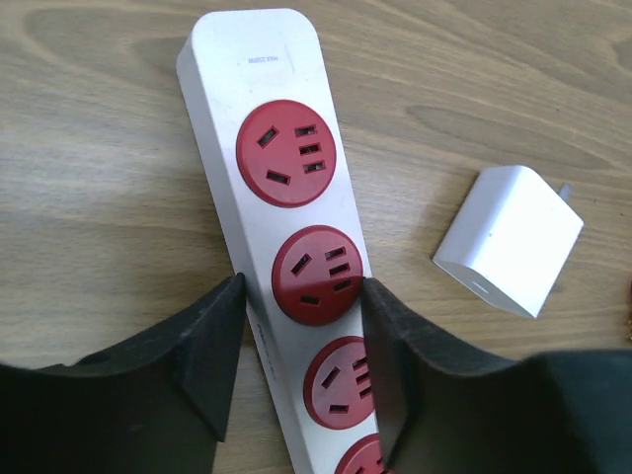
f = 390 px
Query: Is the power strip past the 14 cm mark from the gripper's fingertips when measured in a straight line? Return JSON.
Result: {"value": false}
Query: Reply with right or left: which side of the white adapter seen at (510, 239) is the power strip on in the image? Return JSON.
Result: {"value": "left"}
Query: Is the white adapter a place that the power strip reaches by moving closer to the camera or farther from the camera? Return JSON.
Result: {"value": "farther"}
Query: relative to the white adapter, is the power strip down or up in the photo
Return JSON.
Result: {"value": "up"}
